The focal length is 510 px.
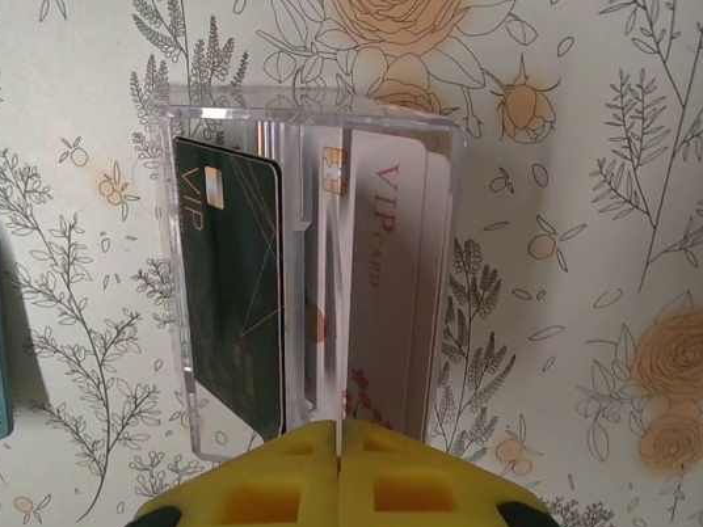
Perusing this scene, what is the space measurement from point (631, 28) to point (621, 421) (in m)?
0.148

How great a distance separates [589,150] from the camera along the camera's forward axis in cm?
16.8

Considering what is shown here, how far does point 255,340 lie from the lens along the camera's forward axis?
14.3 cm

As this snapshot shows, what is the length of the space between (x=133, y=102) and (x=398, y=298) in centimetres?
10.5

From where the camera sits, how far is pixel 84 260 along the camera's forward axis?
0.575 feet

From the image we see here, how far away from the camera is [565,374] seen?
201mm

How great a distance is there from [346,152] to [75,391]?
153 millimetres

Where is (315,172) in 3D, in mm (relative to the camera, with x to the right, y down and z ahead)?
(-9, -22, 122)

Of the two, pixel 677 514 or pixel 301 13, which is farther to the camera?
pixel 677 514

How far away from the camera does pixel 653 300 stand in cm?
19.0

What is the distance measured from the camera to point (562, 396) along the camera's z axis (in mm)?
205

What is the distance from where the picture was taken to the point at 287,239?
12.4 cm

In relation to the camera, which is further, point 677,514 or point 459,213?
point 677,514

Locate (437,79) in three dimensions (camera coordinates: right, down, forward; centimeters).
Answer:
(2.6, -5.7, 15.8)

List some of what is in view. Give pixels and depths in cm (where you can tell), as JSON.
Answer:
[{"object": "clear box", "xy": [301, 114]}, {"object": "dark credit card", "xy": [230, 292], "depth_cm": 14.4}]

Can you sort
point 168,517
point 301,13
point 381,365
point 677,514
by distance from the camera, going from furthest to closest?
point 677,514 → point 301,13 → point 381,365 → point 168,517

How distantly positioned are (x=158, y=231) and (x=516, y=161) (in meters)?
0.122

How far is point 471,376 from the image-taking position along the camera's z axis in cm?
20.0
